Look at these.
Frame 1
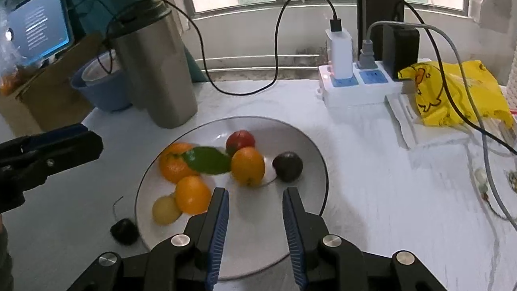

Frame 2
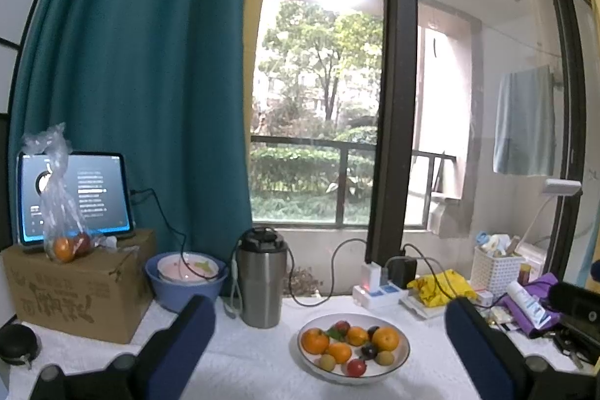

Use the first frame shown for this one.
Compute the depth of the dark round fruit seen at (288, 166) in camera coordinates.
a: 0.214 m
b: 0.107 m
a: 0.214 m

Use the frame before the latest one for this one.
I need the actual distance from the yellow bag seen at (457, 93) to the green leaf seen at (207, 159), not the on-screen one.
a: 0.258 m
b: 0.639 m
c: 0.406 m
a: 0.258 m

